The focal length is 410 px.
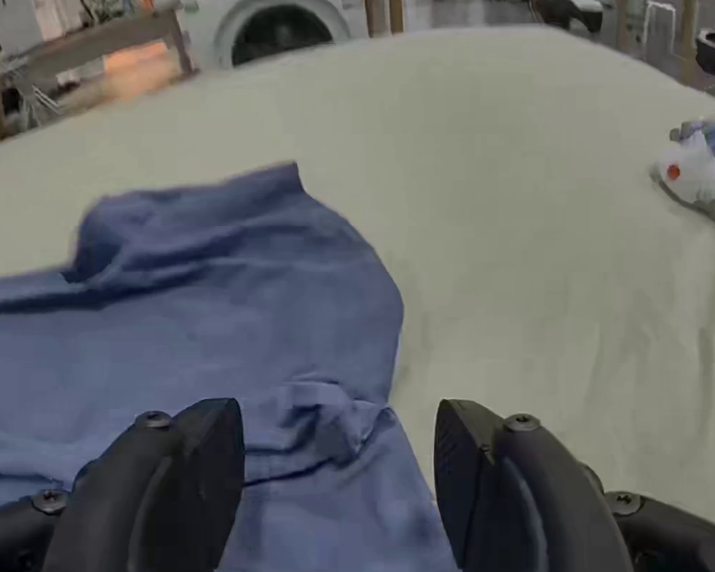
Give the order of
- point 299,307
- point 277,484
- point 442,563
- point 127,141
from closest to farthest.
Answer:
point 442,563, point 277,484, point 299,307, point 127,141

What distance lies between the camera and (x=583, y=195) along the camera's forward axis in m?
0.293

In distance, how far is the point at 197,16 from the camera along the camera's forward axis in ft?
3.374

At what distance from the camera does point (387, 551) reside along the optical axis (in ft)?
0.462

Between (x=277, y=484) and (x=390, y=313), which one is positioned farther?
(x=390, y=313)

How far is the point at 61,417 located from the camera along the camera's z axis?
0.196 m

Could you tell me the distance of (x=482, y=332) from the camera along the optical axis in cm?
21.9

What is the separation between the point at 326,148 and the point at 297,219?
0.154 meters

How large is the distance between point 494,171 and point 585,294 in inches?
5.97

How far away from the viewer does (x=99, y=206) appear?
0.857 feet

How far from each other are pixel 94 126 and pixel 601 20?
443.2 cm

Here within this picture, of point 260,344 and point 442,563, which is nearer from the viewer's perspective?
point 442,563

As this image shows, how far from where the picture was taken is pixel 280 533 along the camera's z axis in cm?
14.9

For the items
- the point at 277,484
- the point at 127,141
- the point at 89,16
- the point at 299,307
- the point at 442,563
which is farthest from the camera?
the point at 89,16

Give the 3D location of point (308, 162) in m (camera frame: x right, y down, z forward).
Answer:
(-0.048, -0.121, 0.384)

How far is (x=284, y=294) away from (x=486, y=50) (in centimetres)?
64.7

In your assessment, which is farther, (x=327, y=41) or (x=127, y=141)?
(x=327, y=41)

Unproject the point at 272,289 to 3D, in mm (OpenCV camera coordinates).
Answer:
(-52, 3, 247)

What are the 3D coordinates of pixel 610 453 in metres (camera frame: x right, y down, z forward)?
(0.117, 0.081, 0.157)

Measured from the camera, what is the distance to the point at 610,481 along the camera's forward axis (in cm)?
14.9

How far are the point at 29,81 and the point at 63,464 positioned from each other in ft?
5.663

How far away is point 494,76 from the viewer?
51.5cm

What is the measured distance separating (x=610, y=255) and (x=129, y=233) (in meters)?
0.338
